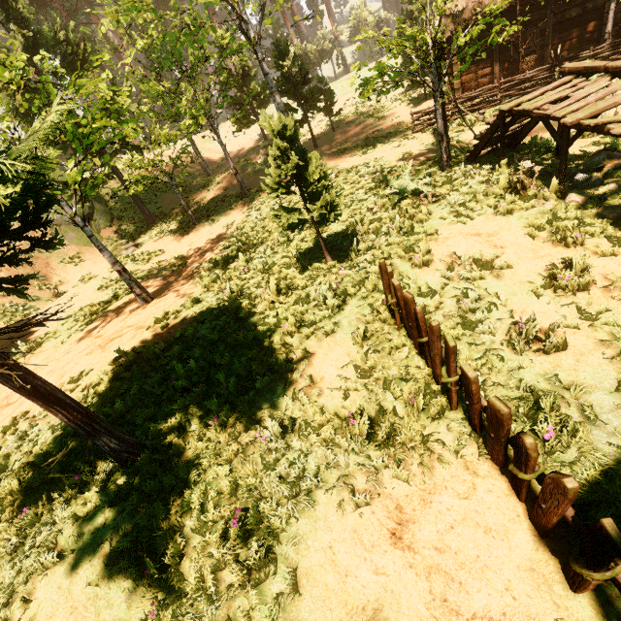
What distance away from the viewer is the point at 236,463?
4434mm

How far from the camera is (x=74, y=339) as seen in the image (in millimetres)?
10281

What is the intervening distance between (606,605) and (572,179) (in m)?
7.40

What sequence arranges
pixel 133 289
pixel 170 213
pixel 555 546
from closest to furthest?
pixel 555 546 → pixel 133 289 → pixel 170 213

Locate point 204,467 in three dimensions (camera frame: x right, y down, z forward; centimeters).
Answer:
(-156, 230, 456)

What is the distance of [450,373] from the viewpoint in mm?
3930

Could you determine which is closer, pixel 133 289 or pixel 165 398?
pixel 165 398

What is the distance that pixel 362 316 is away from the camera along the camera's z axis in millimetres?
6293

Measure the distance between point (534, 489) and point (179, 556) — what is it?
425cm

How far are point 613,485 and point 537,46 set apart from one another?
19.1 m

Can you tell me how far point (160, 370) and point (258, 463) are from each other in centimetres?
302

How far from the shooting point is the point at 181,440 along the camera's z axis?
504 centimetres

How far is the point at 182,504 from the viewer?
4.14 m

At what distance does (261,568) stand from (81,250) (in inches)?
922

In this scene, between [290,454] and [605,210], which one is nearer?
[290,454]

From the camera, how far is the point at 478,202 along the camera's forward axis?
7.43m

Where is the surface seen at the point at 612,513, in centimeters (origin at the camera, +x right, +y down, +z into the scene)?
(309, 208, 317)

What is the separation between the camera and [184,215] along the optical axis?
1984 cm

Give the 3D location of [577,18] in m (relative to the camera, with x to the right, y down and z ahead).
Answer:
(11.25, -12.27, 13.07)

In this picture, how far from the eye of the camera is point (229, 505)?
162 inches

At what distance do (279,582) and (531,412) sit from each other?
3.67m

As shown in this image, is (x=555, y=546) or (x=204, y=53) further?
(x=204, y=53)

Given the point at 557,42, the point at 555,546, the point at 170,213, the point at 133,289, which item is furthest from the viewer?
the point at 170,213
